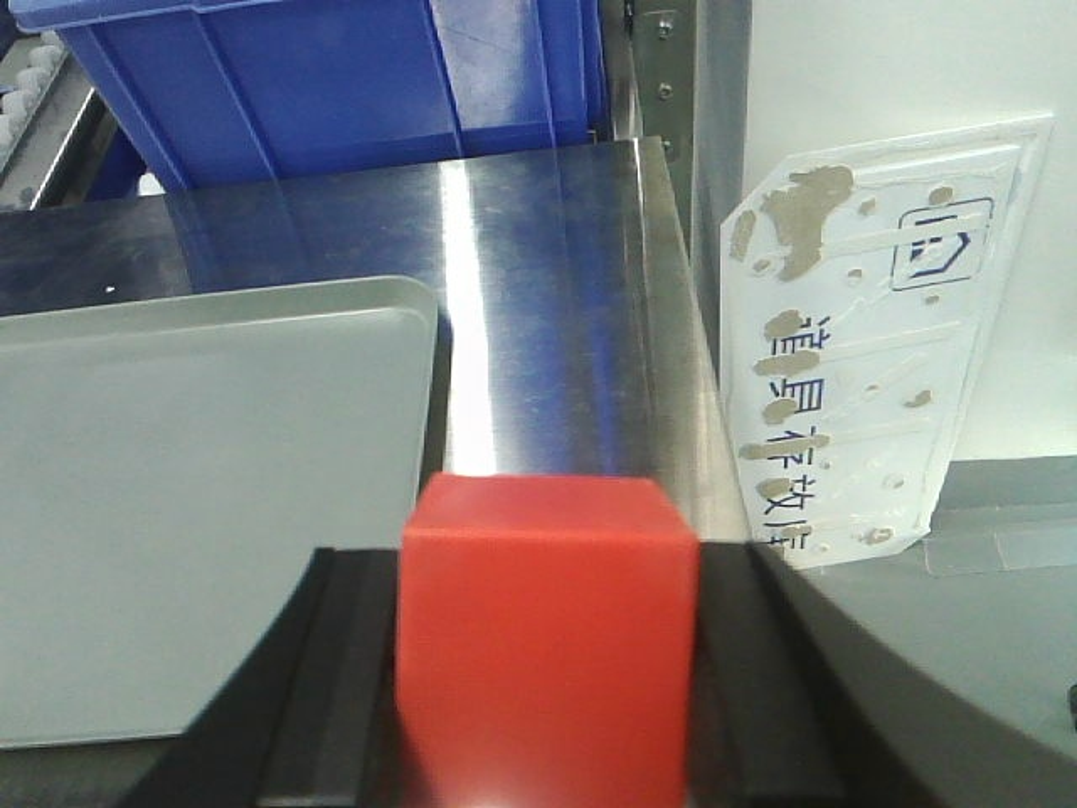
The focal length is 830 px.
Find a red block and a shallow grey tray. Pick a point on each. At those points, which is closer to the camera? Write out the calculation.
Red block: at (547, 588), depth ≈ 9.4 cm
Shallow grey tray: at (192, 441), depth ≈ 39.7 cm
Comparison: 9.4 < 39.7
Closer to the camera: red block
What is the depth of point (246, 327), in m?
0.454
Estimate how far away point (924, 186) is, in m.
0.798
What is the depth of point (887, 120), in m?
0.759
